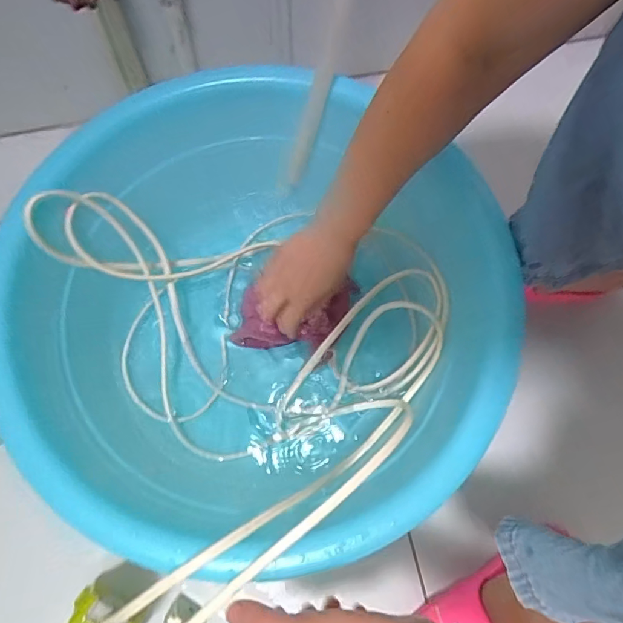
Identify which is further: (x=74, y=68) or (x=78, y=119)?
(x=78, y=119)

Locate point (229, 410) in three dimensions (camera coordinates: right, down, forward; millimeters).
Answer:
(-93, 113, 508)

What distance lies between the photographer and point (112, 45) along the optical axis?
0.498 meters

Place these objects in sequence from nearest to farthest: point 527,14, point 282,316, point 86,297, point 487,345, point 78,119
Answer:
1. point 527,14
2. point 487,345
3. point 86,297
4. point 282,316
5. point 78,119

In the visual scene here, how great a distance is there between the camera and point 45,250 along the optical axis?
40.6 cm

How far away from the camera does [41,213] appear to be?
1.298 ft

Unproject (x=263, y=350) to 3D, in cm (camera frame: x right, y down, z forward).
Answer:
(-5.7, 4.6, 52.4)

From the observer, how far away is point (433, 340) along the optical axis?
46.5cm

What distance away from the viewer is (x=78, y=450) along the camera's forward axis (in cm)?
36.2

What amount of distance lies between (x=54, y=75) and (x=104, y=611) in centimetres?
60.9

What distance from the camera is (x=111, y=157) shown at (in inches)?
17.42

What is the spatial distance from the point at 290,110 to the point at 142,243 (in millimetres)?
217

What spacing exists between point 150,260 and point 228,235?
12.3 centimetres

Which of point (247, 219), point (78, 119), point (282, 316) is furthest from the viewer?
point (78, 119)

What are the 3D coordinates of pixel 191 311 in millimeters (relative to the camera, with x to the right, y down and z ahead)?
(-149, 0, 551)

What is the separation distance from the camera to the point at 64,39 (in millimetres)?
511

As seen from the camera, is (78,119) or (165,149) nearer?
(165,149)

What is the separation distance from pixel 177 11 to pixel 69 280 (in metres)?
0.322

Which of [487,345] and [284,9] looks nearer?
[487,345]

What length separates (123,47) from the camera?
52.0 cm

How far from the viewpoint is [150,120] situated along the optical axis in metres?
0.439

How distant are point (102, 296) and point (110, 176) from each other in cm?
12.6

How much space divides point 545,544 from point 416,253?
0.957ft
